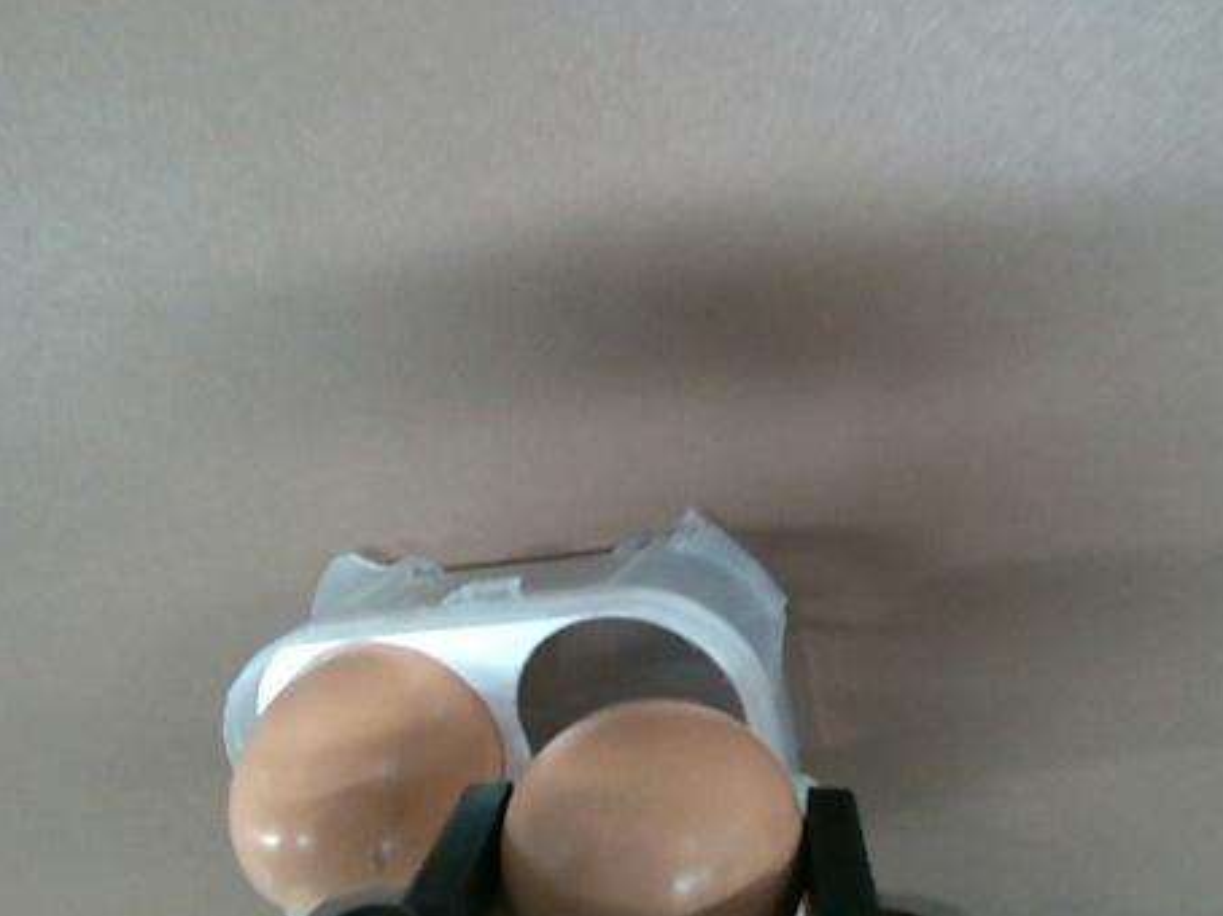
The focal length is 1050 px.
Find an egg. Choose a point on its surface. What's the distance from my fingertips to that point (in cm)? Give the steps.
Where the fingertips would meet: pixel (665, 847), depth ≈ 16.4 cm
Egg: pixel (359, 761), depth ≈ 16.0 cm
Forward = object depth − fingertip depth = 16.0 − 16.4 = -0.4 cm
Right of the fingertips ≈ -4.7 cm
Down from the fingertips ≈ -1.4 cm
Distance = √(forward² + right² + down²) = √((-0.4)² + (-4.7)² + (-1.4)²) = 4.9 cm
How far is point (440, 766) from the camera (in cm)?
16.5
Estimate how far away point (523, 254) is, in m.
0.19
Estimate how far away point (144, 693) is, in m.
0.23
